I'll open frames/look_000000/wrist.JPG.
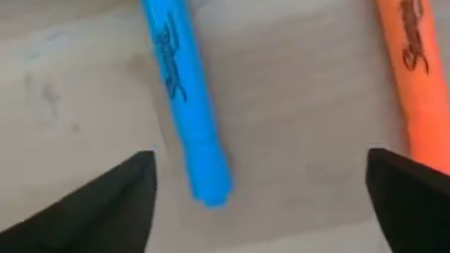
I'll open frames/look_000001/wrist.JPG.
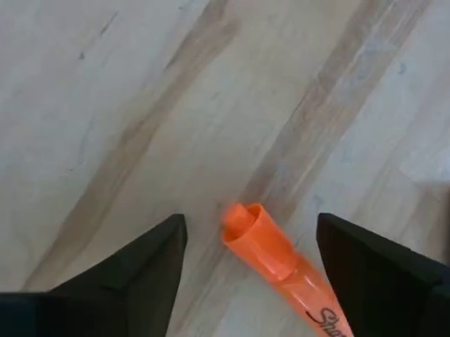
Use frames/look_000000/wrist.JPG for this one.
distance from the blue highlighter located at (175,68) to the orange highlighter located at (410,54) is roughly 9.0 centimeters
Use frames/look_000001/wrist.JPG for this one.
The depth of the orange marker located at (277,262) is 9.9 centimeters.
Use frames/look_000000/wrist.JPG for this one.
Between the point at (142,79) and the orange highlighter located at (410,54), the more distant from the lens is the point at (142,79).
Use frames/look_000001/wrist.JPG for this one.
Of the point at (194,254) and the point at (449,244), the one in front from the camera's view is the point at (194,254).
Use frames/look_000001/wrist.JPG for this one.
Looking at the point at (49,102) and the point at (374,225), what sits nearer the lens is the point at (49,102).
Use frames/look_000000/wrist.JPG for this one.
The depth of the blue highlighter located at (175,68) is 15.5 centimeters.
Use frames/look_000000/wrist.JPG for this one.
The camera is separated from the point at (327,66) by 16.1 centimeters.
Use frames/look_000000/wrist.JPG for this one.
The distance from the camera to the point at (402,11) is 14.3 centimeters.
